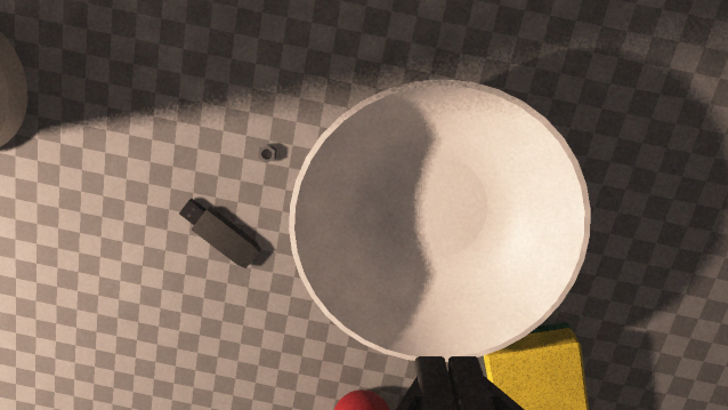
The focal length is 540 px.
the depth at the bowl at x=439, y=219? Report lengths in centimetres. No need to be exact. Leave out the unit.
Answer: 33
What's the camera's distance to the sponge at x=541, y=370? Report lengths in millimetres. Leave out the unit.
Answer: 329
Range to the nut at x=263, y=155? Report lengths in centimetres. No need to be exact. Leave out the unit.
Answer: 33
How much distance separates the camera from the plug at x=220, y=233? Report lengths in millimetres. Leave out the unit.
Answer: 337
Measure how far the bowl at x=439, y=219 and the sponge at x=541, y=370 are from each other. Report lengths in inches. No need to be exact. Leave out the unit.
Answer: 4
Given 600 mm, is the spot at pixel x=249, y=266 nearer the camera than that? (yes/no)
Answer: yes
